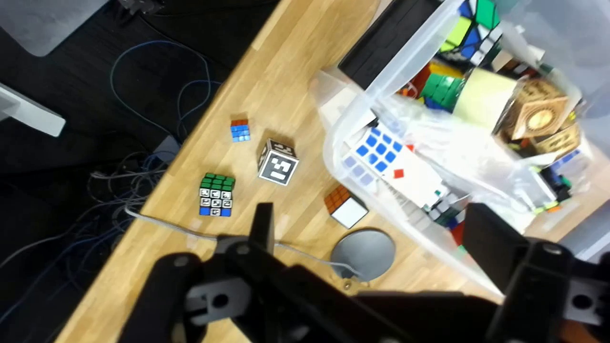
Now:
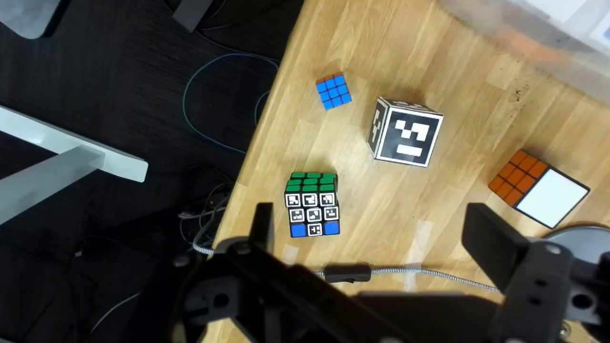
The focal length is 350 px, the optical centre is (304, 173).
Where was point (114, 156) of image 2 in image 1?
[30, 107]
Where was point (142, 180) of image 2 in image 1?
[56, 135]
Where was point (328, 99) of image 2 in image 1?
[236, 136]
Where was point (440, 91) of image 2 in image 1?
[303, 142]
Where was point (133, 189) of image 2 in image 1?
[43, 141]
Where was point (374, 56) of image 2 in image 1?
[269, 115]
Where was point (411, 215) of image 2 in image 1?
[277, 210]
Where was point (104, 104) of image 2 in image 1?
[26, 55]
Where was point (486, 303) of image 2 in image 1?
on the gripper
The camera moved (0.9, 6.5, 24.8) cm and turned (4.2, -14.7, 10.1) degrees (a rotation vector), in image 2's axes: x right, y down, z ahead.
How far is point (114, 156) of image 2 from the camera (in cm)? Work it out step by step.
Match in image 1: (30, 107)
Lens distortion: small
Corrected for the turn = (30, 107) rotated by (-4.2, 14.7, -10.1) degrees = (150, 175)
Shift in x = 150 - 114 = 36 px
Pixels from centre = 150 - 304 = -154 px
Depth = (focal length · move right - pixels from centre · move ahead) / shift = (350 · 0.9 - (-154) · 24.8) / 36 = (315 - (-3819.2)) / 36 = 4134.2 / 36 = 114.8 cm
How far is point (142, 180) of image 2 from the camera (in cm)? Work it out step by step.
Match in image 1: (56, 135)
Lens distortion: small
Corrected for the turn = (56, 135) rotated by (-4.2, 14.7, -10.1) degrees = (172, 195)
Shift in x = 172 - 142 = 30 px
Pixels from centre = 172 - 304 = -132 px
Depth = (focal length · move right - pixels from centre · move ahead) / shift = (350 · 0.9 - (-132) · 24.8) / 30 = (315 - (-3273.6)) / 30 = 3588.6 / 30 = 119.6 cm
